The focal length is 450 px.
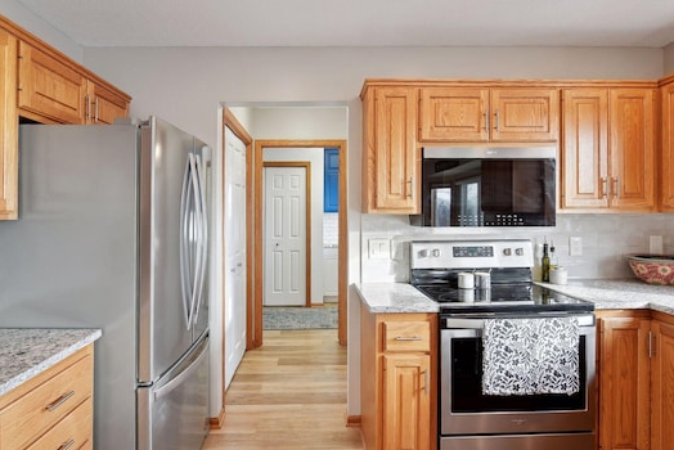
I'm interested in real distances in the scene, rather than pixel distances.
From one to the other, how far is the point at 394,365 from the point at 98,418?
131cm

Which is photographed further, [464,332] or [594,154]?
[594,154]

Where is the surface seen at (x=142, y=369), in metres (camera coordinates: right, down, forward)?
(-0.79, 0.58, 1.78)

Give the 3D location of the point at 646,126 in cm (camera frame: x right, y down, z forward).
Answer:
(178, -56, 270)

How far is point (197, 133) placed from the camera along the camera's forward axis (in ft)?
9.50

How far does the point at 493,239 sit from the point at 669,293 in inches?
37.0

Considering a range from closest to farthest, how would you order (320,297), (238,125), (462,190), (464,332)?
1. (464,332)
2. (462,190)
3. (238,125)
4. (320,297)

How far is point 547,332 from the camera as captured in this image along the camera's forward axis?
7.06 ft

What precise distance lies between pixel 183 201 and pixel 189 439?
3.97 ft

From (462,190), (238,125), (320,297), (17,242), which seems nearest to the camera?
(17,242)

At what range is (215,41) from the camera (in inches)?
111

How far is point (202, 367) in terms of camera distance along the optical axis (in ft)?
8.17

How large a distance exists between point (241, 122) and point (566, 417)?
314 centimetres

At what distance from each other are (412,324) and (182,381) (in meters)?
1.13

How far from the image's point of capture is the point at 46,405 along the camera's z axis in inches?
55.9

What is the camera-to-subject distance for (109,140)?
1794mm

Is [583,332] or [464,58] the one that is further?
[464,58]

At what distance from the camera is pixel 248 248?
172 inches

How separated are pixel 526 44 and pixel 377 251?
1.61 m

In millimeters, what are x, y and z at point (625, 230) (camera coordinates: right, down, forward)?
(1883, 41, 3033)

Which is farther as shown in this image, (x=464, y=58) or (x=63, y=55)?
(x=464, y=58)

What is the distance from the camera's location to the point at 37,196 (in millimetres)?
1766

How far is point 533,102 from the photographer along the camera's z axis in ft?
8.71
